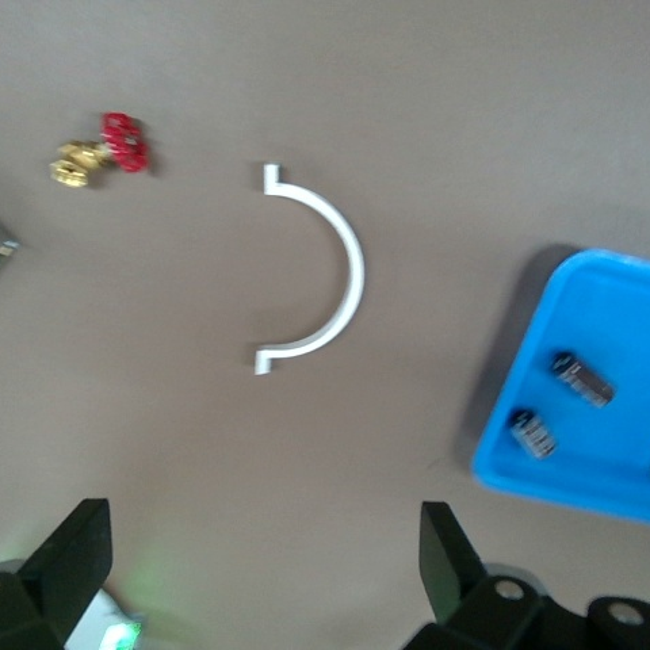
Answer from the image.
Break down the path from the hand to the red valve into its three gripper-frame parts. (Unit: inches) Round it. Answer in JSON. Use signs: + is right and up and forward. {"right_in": -5, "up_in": 8, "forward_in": 11}
